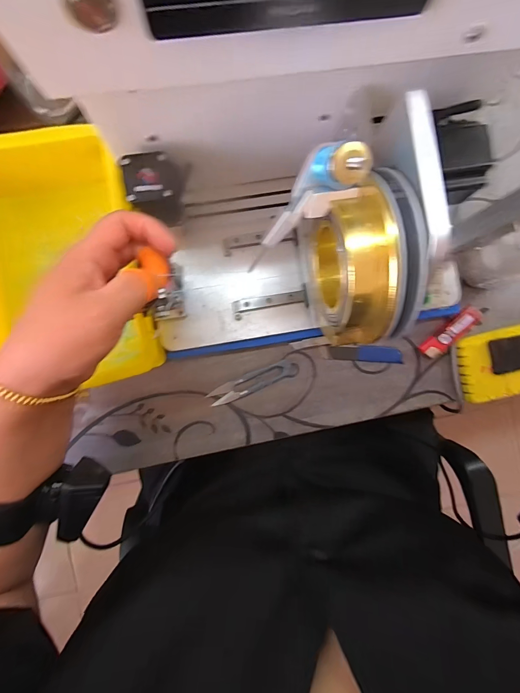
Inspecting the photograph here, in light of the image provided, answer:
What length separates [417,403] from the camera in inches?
15.46

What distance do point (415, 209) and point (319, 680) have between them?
26.2 cm

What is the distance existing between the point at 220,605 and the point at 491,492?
44.8 cm

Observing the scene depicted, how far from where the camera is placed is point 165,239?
0.235 metres

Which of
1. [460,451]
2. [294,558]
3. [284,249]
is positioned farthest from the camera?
[460,451]

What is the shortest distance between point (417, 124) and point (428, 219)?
54mm

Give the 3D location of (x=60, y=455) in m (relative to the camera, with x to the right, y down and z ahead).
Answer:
(-0.164, 0.090, 0.264)

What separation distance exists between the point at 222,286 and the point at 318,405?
182 mm

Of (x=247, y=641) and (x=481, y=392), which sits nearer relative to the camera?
(x=247, y=641)

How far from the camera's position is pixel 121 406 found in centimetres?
37.8

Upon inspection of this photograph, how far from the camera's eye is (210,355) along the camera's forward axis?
14.95 inches

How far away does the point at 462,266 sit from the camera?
0.379 meters

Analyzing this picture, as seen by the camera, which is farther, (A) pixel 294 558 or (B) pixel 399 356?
(B) pixel 399 356

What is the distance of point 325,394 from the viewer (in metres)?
0.391

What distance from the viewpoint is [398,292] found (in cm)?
19.2

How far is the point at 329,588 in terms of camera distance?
19.7cm

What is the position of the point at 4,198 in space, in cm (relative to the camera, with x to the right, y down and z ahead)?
(-30.1, -17.4, 37.8)

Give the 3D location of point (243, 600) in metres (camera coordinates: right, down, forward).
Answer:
(-0.010, 0.157, 0.198)

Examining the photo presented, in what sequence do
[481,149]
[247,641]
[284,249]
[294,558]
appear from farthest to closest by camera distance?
1. [284,249]
2. [481,149]
3. [294,558]
4. [247,641]

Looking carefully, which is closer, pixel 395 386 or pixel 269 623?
pixel 269 623

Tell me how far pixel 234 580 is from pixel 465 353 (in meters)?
0.352

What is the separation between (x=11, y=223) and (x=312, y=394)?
412 millimetres

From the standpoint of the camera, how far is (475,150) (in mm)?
282
